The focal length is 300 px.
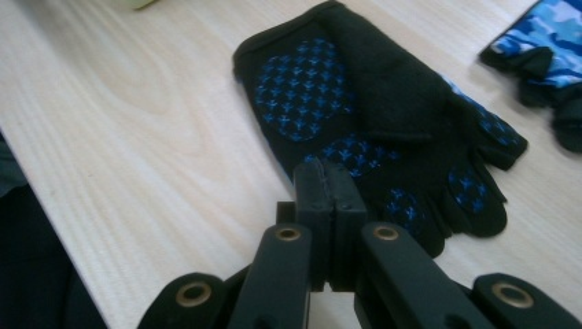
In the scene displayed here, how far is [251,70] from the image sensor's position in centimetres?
13.8

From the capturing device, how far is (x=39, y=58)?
0.512 ft

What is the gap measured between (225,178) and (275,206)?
0.024 m

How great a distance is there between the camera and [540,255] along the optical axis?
111 mm

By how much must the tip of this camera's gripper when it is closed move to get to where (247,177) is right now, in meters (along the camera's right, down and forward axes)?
(-0.027, -0.001, 0.014)

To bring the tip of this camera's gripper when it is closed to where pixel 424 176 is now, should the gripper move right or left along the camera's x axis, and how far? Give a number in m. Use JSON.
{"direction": "right", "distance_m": 0.045}

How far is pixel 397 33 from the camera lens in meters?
0.160

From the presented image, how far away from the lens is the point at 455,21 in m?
0.163

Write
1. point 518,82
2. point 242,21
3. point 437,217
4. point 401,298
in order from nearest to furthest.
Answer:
point 401,298 < point 437,217 < point 518,82 < point 242,21

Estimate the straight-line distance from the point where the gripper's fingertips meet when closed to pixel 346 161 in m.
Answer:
0.018

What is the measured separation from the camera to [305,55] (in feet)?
0.457

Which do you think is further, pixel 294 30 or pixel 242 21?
pixel 242 21

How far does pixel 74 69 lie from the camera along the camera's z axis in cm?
15.3

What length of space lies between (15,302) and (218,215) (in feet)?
0.555

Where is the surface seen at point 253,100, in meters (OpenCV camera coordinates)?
(-0.017, -0.029, 0.134)

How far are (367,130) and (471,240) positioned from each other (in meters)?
0.058

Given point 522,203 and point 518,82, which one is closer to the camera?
point 522,203

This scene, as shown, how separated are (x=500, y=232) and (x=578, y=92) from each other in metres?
0.071

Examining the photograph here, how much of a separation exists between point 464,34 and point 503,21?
25 millimetres

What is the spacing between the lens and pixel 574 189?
122 mm

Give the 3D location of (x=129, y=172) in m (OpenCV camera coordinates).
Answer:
(-0.069, 0.003, 0.128)

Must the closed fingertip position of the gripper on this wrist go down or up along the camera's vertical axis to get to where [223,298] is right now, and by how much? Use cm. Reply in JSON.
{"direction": "down", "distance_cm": 1.7}

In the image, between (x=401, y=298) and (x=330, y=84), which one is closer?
(x=401, y=298)

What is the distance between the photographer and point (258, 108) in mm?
132

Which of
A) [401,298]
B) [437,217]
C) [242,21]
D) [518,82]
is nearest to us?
[401,298]

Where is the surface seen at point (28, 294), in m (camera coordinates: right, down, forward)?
(-0.165, 0.082, 0.187)
